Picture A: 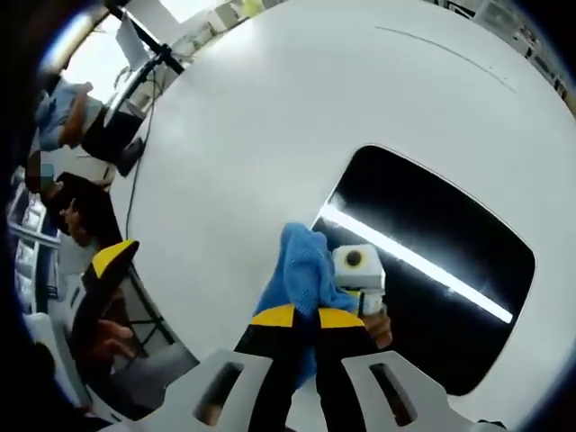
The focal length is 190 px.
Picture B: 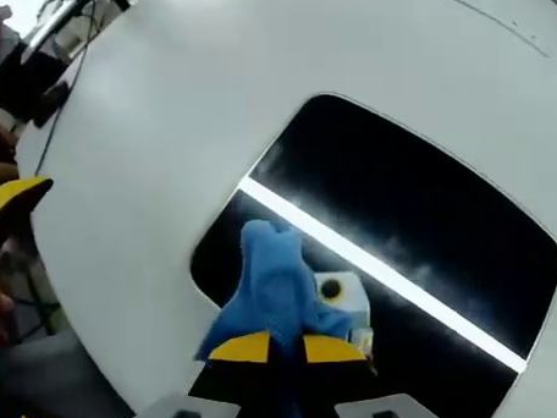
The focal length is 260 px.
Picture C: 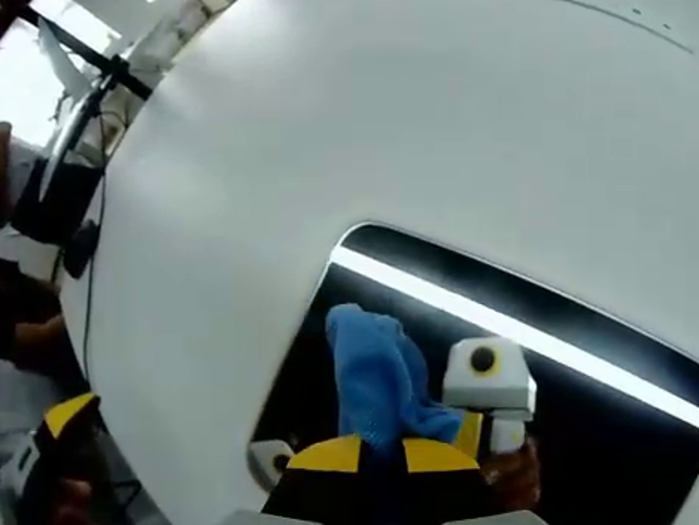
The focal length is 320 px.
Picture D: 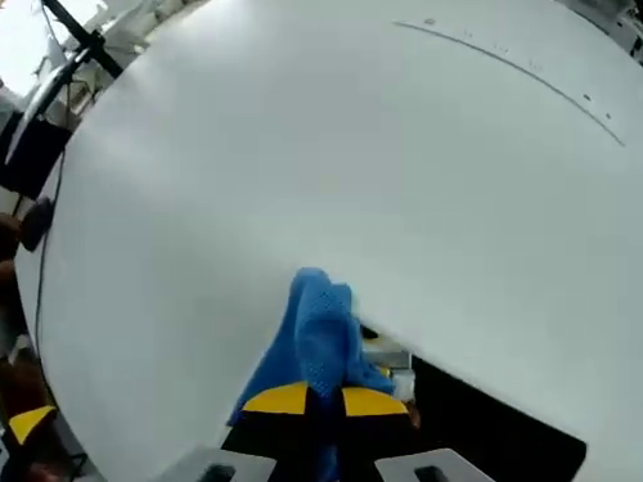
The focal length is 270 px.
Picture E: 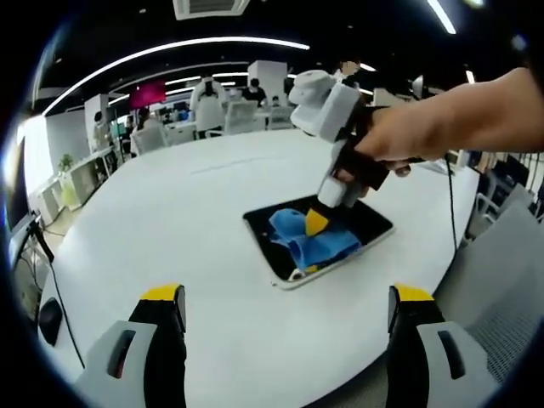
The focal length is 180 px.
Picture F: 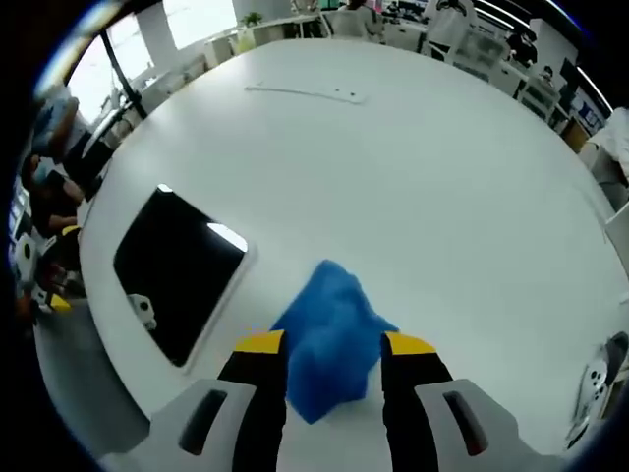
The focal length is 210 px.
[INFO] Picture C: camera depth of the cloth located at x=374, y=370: 108mm
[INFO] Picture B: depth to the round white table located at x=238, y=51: 213mm
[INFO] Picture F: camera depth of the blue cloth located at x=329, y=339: 142mm
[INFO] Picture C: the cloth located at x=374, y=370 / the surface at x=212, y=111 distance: 314mm
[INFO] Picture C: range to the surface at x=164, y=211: 266mm
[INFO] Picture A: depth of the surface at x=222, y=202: 176mm
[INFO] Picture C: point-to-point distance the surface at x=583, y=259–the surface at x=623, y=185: 53mm
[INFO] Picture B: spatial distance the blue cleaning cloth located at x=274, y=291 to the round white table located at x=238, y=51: 218mm
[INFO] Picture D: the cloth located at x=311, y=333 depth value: 106mm
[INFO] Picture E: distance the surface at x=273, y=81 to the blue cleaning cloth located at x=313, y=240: 5929mm
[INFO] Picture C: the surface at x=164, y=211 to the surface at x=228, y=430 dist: 211mm
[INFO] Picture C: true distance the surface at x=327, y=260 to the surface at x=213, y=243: 99mm
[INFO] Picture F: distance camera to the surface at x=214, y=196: 229mm
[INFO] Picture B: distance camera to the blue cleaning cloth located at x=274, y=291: 106mm
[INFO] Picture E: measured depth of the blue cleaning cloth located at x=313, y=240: 230mm
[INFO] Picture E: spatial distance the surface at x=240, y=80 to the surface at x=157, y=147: 4538mm
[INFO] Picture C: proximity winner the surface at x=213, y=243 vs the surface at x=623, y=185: the surface at x=623, y=185
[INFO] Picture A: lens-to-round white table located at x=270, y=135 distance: 177mm
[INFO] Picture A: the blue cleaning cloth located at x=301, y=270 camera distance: 107mm
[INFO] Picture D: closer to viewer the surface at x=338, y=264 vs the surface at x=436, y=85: the surface at x=338, y=264
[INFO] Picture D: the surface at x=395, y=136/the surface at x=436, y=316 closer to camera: the surface at x=436, y=316
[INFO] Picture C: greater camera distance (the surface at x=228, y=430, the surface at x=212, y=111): the surface at x=212, y=111
